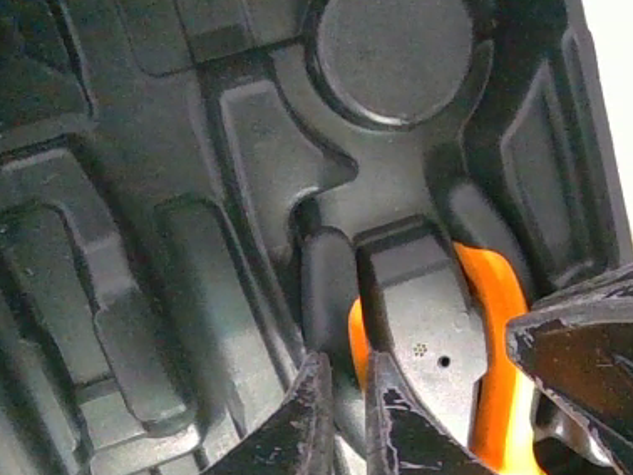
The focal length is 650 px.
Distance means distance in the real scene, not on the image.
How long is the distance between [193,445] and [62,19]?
0.338 feet

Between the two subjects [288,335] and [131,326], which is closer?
[131,326]

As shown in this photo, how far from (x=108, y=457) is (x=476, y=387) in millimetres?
95

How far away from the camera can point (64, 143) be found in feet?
0.475

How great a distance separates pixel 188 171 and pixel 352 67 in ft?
0.149

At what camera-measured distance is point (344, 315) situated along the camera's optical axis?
0.152 meters

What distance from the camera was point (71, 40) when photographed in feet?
0.488

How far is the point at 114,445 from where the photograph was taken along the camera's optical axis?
0.155 m

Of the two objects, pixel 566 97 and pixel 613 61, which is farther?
pixel 613 61

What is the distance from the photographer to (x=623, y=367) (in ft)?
0.380

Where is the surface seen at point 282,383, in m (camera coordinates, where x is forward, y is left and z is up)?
(0.173, 0.009, -0.039)

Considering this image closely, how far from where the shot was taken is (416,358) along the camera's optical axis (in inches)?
6.48

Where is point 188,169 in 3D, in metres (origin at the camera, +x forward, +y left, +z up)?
(0.159, 0.030, 0.016)

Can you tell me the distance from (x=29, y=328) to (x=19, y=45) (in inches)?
2.40

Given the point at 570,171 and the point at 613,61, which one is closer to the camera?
the point at 570,171

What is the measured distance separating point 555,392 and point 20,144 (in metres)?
0.131

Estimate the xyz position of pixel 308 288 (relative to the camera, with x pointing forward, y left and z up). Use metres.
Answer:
(0.153, 0.002, -0.012)

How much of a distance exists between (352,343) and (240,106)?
5.9 centimetres

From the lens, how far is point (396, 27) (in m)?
0.149

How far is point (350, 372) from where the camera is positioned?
154 mm

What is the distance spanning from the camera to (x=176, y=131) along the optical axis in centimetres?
15.6
